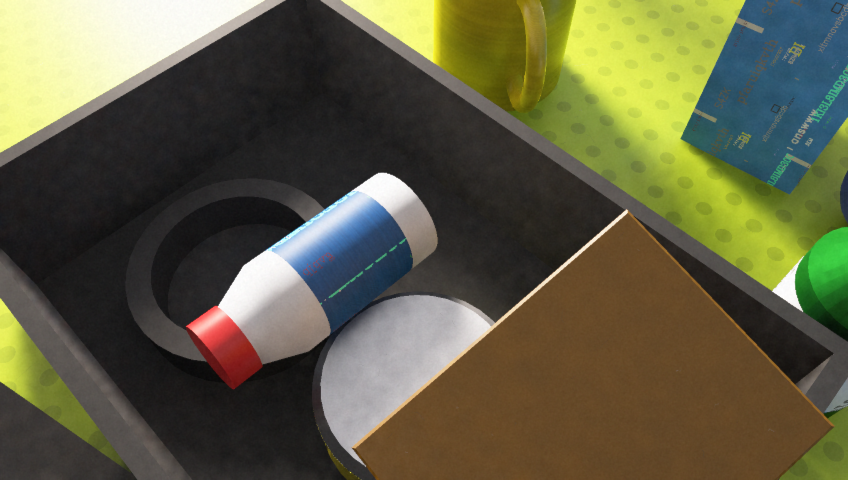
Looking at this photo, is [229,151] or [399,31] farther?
[399,31]

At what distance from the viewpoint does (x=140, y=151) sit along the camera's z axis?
0.33 m

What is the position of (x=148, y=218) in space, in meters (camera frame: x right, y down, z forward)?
(-0.145, -0.011, 0.352)

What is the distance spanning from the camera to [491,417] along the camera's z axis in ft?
0.54

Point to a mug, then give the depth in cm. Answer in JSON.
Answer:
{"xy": [499, 47], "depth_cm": 35.8}

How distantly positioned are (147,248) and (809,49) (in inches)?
12.45

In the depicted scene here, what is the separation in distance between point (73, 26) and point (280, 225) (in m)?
0.23

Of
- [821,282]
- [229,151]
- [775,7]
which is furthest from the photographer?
[229,151]

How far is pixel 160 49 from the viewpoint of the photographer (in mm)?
428

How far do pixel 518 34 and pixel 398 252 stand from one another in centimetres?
14.8

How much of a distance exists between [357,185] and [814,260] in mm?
218

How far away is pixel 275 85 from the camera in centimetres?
37.0

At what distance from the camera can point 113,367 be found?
30.7 cm

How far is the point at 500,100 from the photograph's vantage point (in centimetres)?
39.0

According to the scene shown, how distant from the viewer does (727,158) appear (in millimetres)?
373

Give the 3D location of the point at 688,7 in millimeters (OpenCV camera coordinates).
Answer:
(177, -156, 450)

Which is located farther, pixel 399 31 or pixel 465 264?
pixel 399 31

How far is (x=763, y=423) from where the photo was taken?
16.1 centimetres
